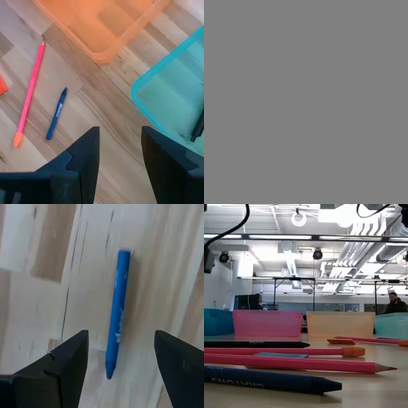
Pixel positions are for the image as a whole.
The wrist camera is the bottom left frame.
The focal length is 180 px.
Operator: Would you say the end effector should go up or down, in its camera view, to point directly at the blue crayon at <118, 306>?
Robot: up
Operator: Report the distance the blue crayon at <118, 306> lies ahead of the fingertips along the gripper's heading. No need to be exact.
Robot: approximately 2 cm
